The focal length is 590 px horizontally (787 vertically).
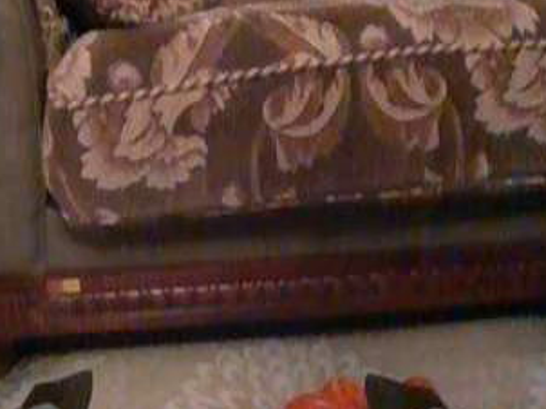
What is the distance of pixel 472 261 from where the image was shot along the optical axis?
111.8 centimetres

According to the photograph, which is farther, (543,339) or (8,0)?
(543,339)

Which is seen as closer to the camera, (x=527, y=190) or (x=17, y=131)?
(x=17, y=131)

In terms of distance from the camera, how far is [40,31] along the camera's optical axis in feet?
2.937

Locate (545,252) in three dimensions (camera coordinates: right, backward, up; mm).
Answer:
(493, -1145, -65)

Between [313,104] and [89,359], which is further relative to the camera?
[89,359]

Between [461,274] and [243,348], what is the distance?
41.4 cm

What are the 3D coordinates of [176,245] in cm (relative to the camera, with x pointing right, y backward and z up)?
(-16.9, -100.2, -5.2)

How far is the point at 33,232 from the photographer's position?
36.78 inches

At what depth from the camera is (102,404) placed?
38.80 inches

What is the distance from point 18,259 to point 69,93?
0.251 meters

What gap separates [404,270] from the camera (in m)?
1.093

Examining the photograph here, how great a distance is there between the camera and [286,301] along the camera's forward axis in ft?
3.469

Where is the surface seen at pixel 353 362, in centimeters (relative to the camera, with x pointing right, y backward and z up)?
(14.5, -112.4, -22.0)

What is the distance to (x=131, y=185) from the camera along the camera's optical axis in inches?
34.06

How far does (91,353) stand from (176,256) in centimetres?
24.9

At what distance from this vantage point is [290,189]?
917 millimetres

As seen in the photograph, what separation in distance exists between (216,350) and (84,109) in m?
0.458

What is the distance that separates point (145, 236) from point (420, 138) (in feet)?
1.509

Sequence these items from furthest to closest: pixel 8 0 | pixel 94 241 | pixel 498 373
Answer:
pixel 498 373, pixel 94 241, pixel 8 0

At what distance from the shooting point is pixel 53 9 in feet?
2.959

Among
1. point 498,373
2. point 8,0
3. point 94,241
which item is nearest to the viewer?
point 8,0

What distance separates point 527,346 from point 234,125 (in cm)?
68.1
